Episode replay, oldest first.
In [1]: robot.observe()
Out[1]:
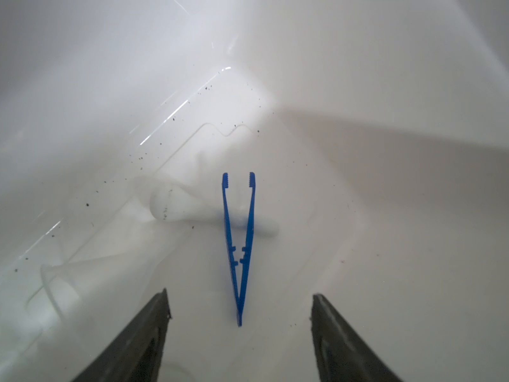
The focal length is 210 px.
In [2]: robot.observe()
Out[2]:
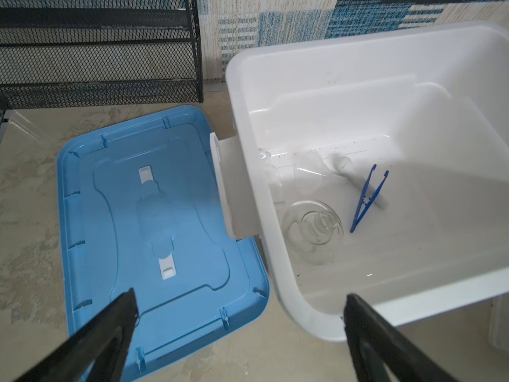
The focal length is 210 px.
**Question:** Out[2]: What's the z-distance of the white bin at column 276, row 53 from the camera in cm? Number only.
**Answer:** 21.1

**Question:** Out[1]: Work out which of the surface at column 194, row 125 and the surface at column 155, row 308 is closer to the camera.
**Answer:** surface at column 155, row 308

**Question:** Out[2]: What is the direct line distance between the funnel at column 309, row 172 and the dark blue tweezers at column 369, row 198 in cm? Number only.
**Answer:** 9.9

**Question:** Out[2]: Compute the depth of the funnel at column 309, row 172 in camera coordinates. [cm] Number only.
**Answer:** 36.4

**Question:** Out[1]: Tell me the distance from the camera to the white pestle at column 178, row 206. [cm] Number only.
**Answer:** 16.1

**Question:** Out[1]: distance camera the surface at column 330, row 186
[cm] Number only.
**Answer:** 20.3

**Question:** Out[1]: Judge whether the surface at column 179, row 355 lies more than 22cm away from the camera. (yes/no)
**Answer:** No

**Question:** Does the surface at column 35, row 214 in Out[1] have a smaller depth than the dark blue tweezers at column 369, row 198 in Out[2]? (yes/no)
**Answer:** Yes

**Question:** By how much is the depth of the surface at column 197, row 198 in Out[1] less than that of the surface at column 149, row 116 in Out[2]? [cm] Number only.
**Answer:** 18.8

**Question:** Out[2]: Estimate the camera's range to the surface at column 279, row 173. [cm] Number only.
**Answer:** 35.7

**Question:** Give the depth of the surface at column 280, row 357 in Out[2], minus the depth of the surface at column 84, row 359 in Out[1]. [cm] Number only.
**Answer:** 13.4

